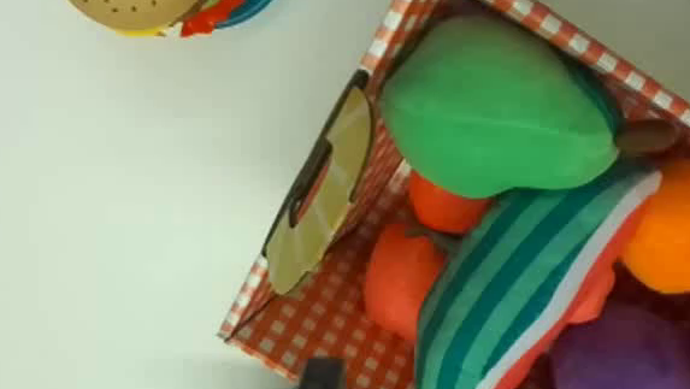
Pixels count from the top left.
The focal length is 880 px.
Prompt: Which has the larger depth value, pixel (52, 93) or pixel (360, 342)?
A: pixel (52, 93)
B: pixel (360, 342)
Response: A

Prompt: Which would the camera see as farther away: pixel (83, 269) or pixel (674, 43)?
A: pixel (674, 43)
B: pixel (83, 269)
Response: B

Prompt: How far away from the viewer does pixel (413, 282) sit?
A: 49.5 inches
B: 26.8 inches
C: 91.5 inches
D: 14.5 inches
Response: D

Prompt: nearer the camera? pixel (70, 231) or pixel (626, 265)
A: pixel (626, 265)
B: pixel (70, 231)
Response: A

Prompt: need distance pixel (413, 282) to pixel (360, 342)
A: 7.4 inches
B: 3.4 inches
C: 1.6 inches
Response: C

